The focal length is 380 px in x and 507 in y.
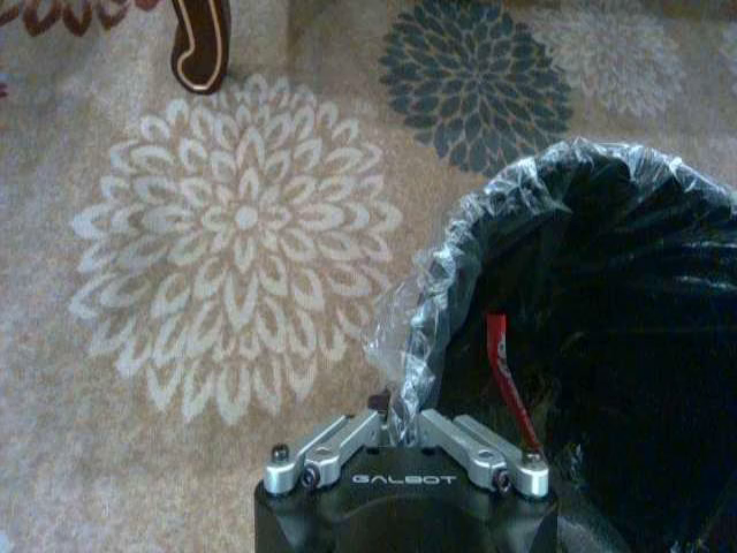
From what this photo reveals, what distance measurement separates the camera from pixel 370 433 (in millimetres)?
148

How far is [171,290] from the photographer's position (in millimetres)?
483

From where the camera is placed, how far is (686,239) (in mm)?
217

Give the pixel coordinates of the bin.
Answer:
(610,346)

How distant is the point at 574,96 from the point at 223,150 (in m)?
0.640

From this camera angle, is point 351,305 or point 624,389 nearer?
point 624,389

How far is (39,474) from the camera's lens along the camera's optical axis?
15.55 inches

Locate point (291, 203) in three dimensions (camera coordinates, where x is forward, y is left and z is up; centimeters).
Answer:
(55.3, 12.0, 8.5)

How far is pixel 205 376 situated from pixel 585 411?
404 millimetres

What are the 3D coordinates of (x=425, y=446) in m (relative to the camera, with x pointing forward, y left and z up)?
(0.147, -0.020, -0.049)

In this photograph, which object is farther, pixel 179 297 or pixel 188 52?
pixel 188 52

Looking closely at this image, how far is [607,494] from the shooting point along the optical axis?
0.919 ft

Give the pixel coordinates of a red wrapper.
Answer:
[503,371]

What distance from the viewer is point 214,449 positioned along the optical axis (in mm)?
423

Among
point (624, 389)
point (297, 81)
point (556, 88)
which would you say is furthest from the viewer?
point (556, 88)

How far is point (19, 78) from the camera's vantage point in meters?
0.572

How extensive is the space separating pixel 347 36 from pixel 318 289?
0.399 meters

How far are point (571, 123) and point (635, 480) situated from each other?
558mm

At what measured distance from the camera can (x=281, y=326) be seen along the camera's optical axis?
484 millimetres
